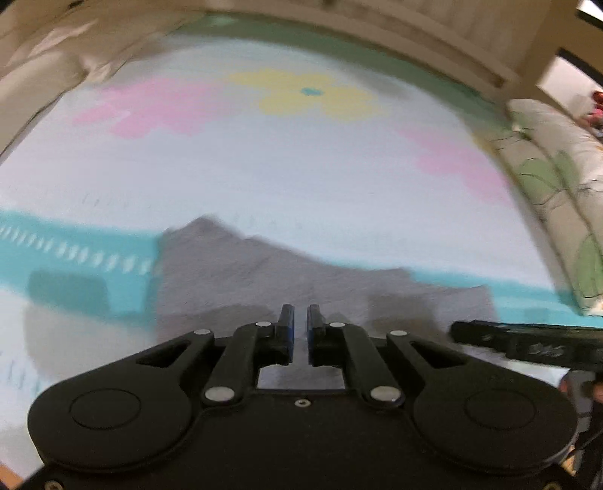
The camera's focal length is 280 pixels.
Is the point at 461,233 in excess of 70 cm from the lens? No.
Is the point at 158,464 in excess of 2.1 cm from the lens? Yes.
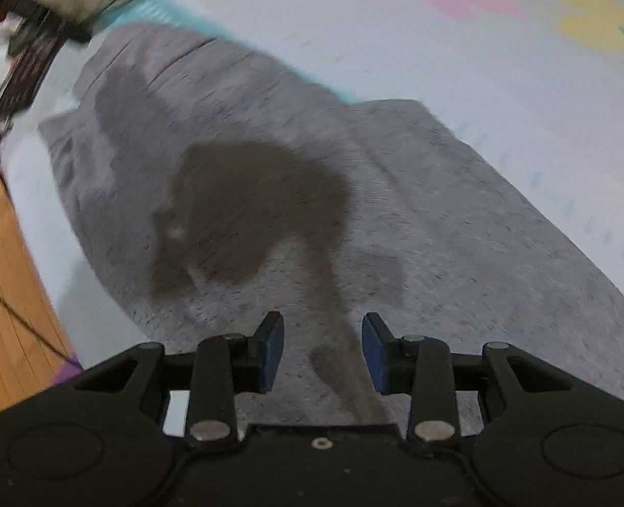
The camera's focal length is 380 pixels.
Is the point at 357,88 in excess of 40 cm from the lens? No.
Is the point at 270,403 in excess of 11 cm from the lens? Yes.
